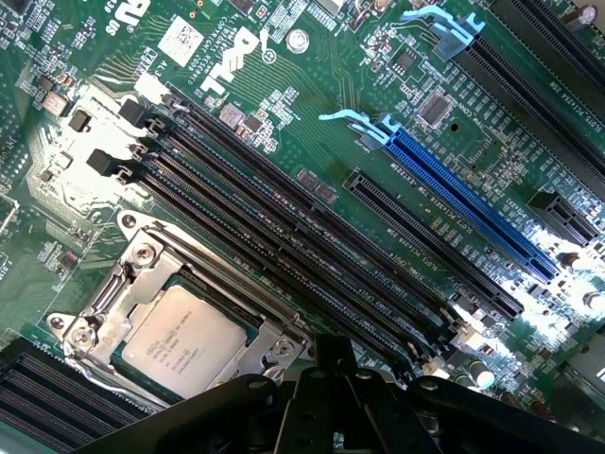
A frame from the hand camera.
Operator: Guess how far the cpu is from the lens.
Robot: It's about 150 mm away.
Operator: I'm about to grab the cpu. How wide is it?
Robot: Around 37 mm, I'd say.
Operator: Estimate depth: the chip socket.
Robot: It's roughly 145 mm from the lens.
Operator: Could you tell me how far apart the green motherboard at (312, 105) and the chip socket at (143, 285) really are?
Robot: Around 95 mm.
